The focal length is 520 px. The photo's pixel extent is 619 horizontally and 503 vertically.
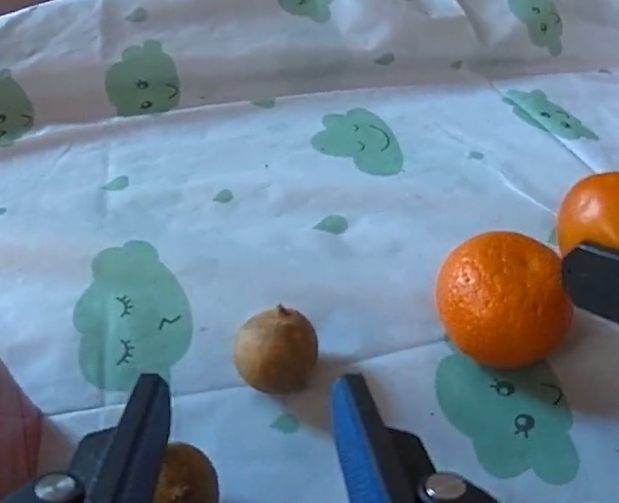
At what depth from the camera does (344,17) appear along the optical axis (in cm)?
30.4

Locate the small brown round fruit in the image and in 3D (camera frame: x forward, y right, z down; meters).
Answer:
(182, 494), at (0.110, -0.029, 0.057)

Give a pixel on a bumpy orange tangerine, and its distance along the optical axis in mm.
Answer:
(504, 299), 141 mm

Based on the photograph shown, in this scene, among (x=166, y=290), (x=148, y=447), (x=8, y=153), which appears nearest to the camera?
(x=148, y=447)

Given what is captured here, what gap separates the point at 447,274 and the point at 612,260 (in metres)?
0.056

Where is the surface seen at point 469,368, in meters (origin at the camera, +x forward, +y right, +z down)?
(0.159, 0.052, 0.037)

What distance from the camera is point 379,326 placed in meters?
0.173

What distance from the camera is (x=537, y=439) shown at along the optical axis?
140 mm

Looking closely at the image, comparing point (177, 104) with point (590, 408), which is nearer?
point (590, 408)

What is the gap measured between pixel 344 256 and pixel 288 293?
0.028m

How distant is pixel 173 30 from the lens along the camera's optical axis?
0.939 feet

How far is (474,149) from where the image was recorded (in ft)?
0.829

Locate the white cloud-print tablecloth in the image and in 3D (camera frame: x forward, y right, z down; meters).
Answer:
(228, 152), at (0.250, -0.039, -0.049)

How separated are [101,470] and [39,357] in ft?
0.328

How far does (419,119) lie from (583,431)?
18.9 cm

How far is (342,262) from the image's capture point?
7.70 inches

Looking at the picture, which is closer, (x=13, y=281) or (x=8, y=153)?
(x=13, y=281)

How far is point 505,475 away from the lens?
13.2cm

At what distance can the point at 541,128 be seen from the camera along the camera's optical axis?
10.63 inches

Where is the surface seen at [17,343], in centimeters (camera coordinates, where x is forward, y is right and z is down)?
(16.3, -10.4, 3.3)
